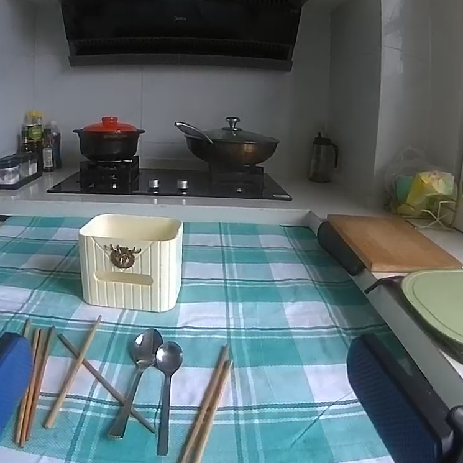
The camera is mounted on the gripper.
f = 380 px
What camera-frame translation would place the wooden board near x=386, y=242 exactly where the stove near x=123, y=177 is (left/right, up/down, forward/back)? Report lengths in cm.
left by 63.6 cm, up by 19.2 cm, forward by 53.9 cm
Going by the image alone, is the wooden board near x=386, y=242 on the right or the left of the red-lidded pot near x=106, y=140?
right
Depth relative to the camera, the wooden board near x=386, y=242 vs the red-lidded pot near x=106, y=140: closer or farther?
closer
Is the red-lidded pot near x=106, y=140 small enough across to fit between gripper fingers set to 50 cm? Return a boolean.
true
To reach the red-lidded pot near x=106, y=140 in this image, which way should the wooden board near x=386, y=242 go vertically?
up
